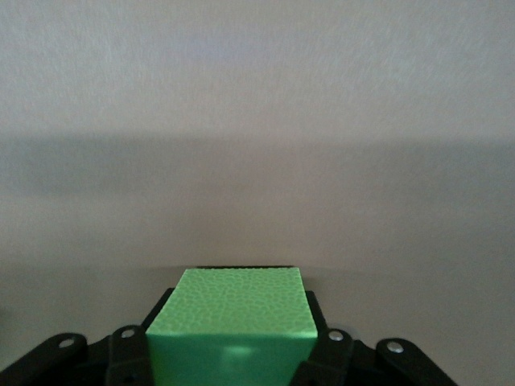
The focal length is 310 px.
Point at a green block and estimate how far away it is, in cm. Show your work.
Position in the image: (233, 326)
Edges: (150, 326), (315, 326)
Apparent size = 315 − 150 = 165 px
Physical size ≈ 6.2 cm
Depth = focal length × physical size ÷ apparent size = 310 × 6.2 ÷ 165 = 11.6 cm
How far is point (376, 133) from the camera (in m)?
0.143
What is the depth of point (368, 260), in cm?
15.9
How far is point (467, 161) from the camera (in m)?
0.146
